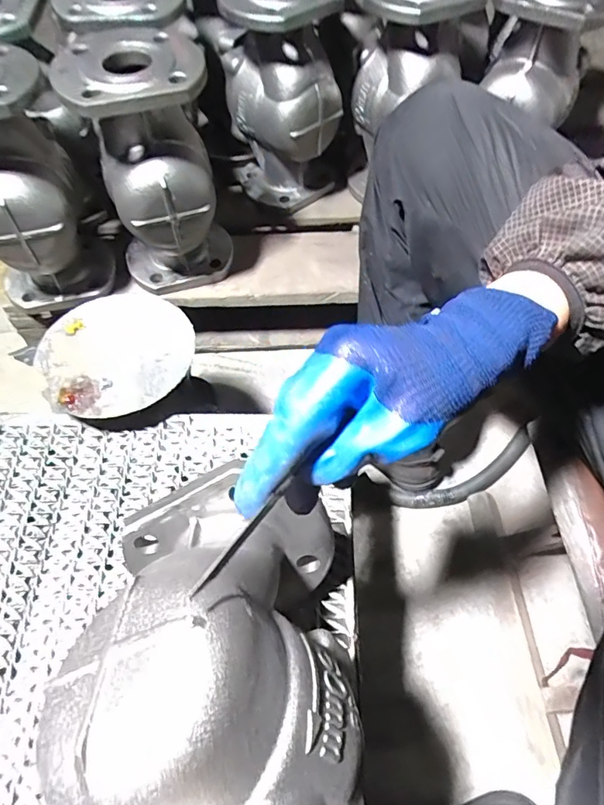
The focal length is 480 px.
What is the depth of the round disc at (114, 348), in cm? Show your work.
Opposite edges: (34, 356), (194, 356)
True size ~ 17.4 cm
Size in pixels = 194 - 34 = 160 px
Depth = focal length * true size / size in pixels = 480 * 17.4 / 160 = 52.2 cm
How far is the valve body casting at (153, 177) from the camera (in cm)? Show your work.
Opposite edges: (121, 28), (160, 294)
True size ~ 34.8 cm
Size in pixels = sqrt((160 - 121)**2 + (294 - 28)**2) = 269 px
Depth = focal length * true size / size in pixels = 480 * 34.8 / 269 = 62.1 cm
